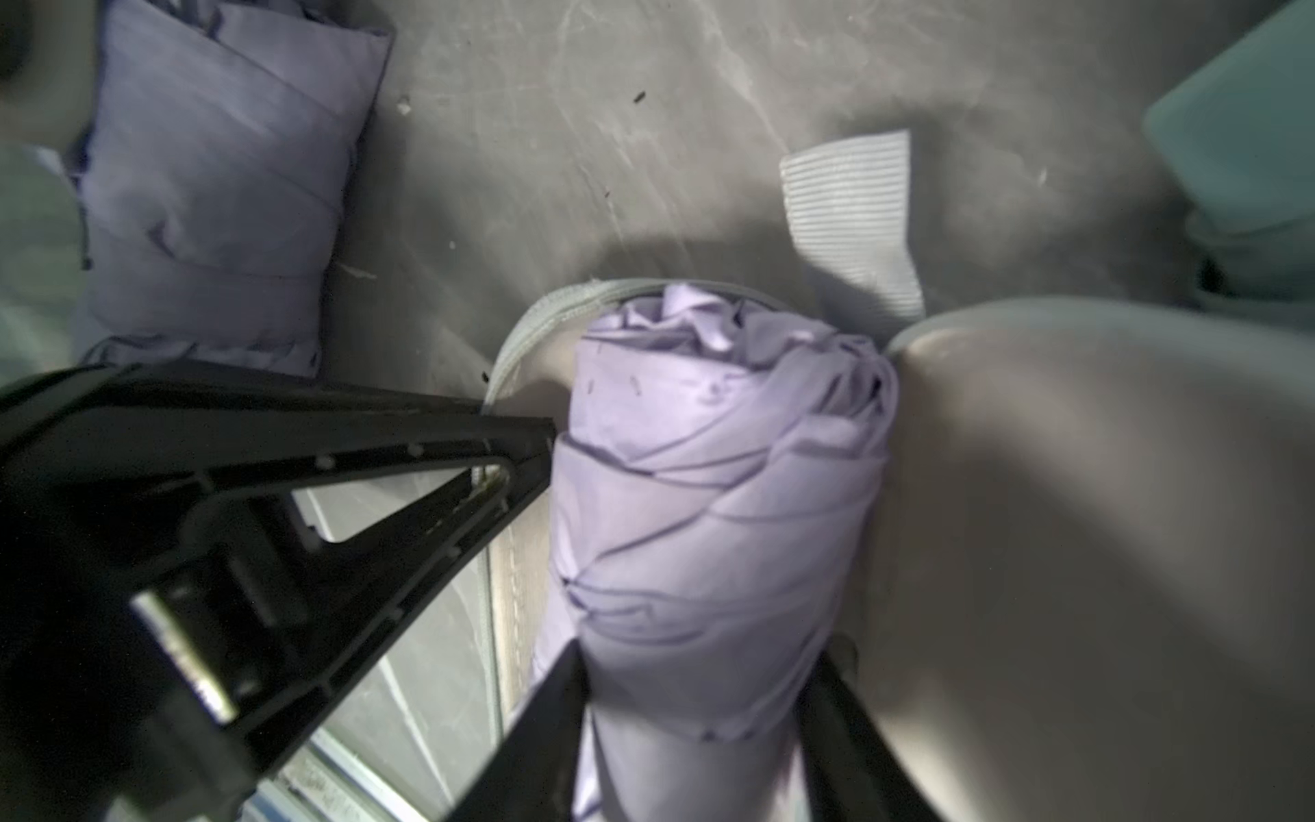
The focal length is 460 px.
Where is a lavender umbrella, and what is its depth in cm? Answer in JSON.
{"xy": [717, 484], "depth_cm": 7.3}
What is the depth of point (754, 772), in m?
0.079
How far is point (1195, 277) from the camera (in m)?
0.085
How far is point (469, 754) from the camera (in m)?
0.168
